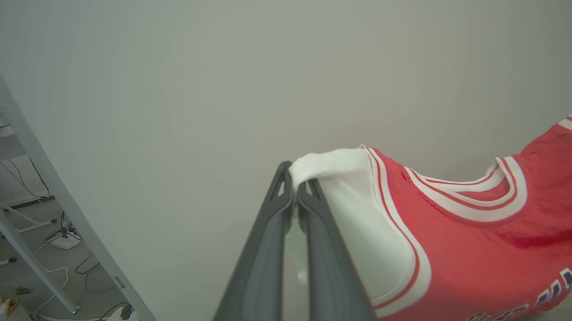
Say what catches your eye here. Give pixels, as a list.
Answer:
- shirt (447, 249)

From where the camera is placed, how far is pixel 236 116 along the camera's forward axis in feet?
1.117
